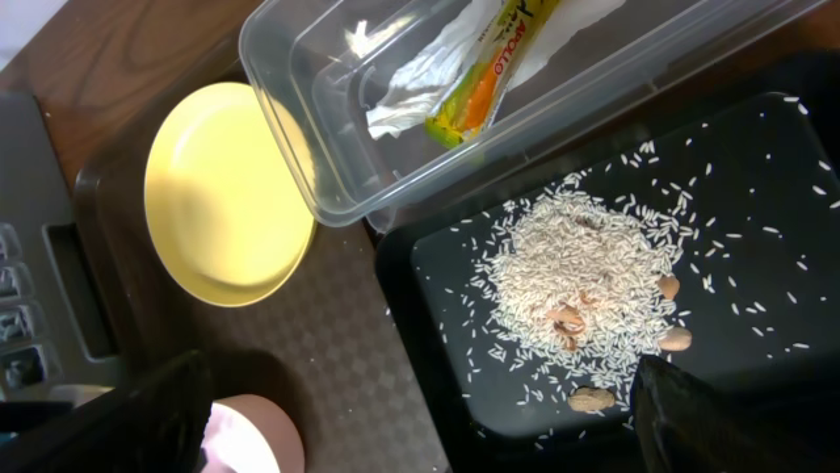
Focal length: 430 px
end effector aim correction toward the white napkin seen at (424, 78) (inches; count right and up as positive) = (0, 2)
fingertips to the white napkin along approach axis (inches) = 9
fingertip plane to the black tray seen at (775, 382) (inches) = 4
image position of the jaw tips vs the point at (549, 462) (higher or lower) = higher
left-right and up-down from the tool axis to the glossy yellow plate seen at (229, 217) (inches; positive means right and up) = (-7, -3)
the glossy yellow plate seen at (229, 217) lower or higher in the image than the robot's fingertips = higher
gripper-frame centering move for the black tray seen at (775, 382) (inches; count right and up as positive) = (8, -4)
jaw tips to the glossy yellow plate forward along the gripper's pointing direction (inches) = 11
